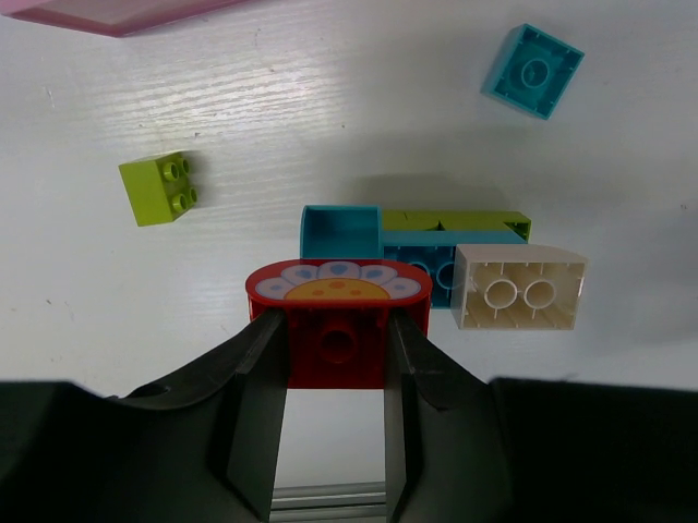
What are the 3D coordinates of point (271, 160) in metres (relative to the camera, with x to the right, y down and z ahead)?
(-0.043, -0.057, 0.234)

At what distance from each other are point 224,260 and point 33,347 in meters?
0.149

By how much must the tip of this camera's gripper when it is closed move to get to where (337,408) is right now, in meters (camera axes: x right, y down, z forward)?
(-0.002, 0.082, 0.147)

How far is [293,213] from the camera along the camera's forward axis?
0.802 ft

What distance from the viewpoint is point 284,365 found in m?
0.130

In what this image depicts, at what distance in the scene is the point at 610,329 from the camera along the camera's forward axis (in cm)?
27.0

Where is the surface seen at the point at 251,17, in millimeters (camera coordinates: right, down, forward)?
(-48, -121, 208)

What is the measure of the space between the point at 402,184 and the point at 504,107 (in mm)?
65

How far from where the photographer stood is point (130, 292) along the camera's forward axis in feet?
0.871

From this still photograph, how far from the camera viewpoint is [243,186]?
23.9cm

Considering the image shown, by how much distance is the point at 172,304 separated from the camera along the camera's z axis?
0.880 feet

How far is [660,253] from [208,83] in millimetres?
272

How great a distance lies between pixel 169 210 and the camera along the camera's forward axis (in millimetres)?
214

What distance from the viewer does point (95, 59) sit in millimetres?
216

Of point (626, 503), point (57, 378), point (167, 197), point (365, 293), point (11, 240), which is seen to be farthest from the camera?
point (57, 378)

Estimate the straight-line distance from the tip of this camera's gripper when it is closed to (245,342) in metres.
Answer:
0.050

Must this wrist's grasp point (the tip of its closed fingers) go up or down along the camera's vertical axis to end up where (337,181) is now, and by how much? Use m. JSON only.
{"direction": "up", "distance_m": 0.063}

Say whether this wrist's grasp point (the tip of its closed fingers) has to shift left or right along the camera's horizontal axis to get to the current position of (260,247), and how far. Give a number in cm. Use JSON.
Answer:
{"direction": "left", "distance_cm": 4.6}

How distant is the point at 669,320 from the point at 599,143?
0.127 meters

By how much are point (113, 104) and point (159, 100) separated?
0.025 metres

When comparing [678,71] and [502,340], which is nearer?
[678,71]

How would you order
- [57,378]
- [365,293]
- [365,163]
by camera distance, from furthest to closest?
[57,378]
[365,163]
[365,293]

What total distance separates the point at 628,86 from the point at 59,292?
34.6cm

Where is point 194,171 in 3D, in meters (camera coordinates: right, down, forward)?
(-0.086, -0.052, 0.237)

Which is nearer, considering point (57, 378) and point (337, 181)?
point (337, 181)

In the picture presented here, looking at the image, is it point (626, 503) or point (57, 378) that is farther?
point (57, 378)

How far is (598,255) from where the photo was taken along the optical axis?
0.823ft
